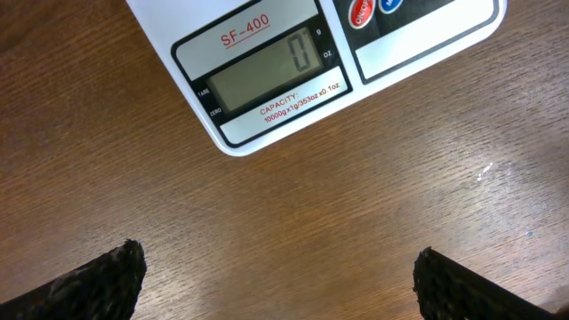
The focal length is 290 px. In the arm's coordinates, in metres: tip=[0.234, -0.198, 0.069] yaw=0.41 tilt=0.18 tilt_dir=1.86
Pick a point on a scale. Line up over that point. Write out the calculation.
Scale: at (273, 61)
Going straight down, the gripper lands at: (280, 179)
Gap right in the picture ≈ -0.004 m
Gap up in the picture ≈ 0.066 m
Picture right, in the arm's axes = (cos(yaw), sin(yaw)) = (cos(0.41), sin(0.41)) = (0.917, 0.399)
Picture up, in the arm's axes = (-sin(yaw), cos(yaw)) = (-0.399, 0.917)
Move = gap right × picture right + gap up × picture up = -0.004 × (0.917, 0.399) + 0.066 × (-0.399, 0.917) = (-0.030, 0.059) m
Target = tip + move = (0.234, -0.198) + (-0.030, 0.059) = (0.204, -0.139) m
Length of the move = √((-0.030)² + 0.059²) = 0.066 m
Already lined up (within 0.02 m)? 0.066 ≥ 0.02, so no
